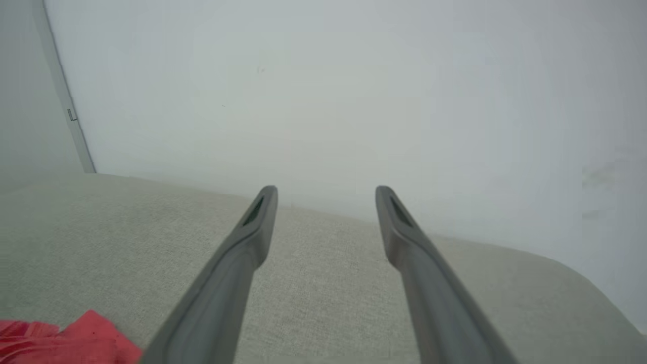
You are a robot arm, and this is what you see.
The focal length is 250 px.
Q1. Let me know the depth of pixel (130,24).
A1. 61.9 centimeters.

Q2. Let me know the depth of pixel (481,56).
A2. 45.5 centimeters.

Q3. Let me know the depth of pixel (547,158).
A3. 48.7 centimeters.

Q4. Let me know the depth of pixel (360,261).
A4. 35.4 centimeters.

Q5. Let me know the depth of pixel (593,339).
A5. 26.5 centimeters.

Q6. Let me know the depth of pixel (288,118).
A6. 60.0 centimeters.

